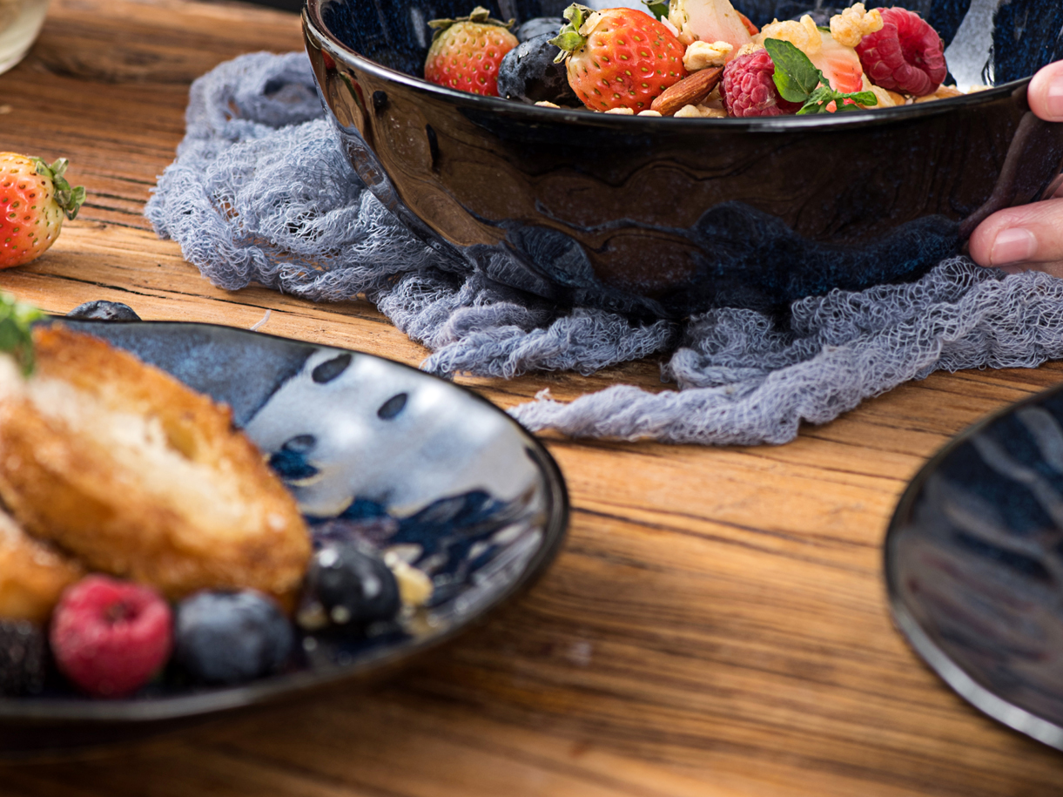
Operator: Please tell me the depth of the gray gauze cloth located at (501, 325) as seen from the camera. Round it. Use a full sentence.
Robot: From the lens, the gray gauze cloth located at (501, 325) is about 21 in away.
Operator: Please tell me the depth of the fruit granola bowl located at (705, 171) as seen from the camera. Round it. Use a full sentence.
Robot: From the lens, the fruit granola bowl located at (705, 171) is about 20 in away.
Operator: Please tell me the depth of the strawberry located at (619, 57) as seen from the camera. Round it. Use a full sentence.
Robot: From the lens, the strawberry located at (619, 57) is about 22 in away.
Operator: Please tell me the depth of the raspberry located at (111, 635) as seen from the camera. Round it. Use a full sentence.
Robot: From the lens, the raspberry located at (111, 635) is about 15 in away.
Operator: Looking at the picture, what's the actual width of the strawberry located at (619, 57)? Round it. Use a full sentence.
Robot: To grasp the strawberry located at (619, 57), the gripper must open about 1 in.
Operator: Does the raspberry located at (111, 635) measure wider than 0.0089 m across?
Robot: yes
